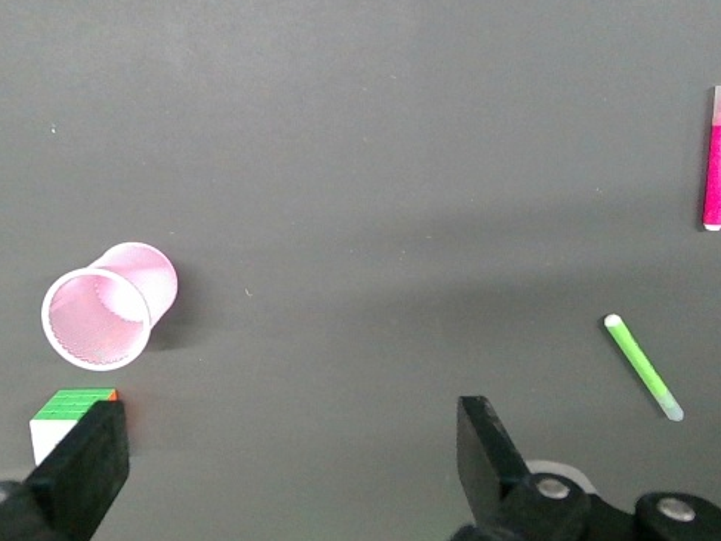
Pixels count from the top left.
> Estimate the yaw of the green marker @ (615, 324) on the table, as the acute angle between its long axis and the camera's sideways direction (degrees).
54
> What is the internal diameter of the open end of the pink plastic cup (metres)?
0.08
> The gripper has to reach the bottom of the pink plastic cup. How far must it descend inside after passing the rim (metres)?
0.09
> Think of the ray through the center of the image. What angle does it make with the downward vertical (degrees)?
18
